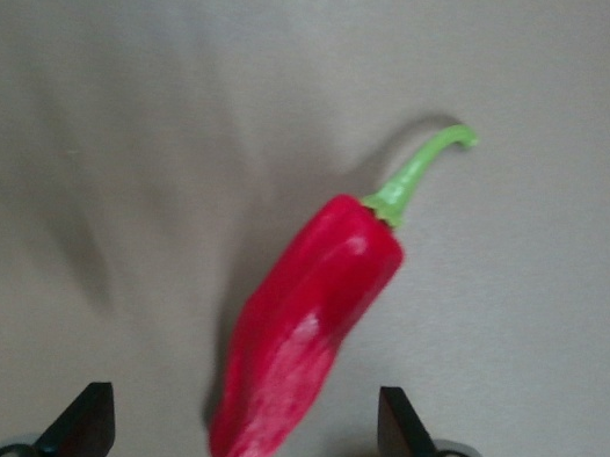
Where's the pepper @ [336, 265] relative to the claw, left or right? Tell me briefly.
The lateral correction needed for the pepper @ [336, 265] is to the right.

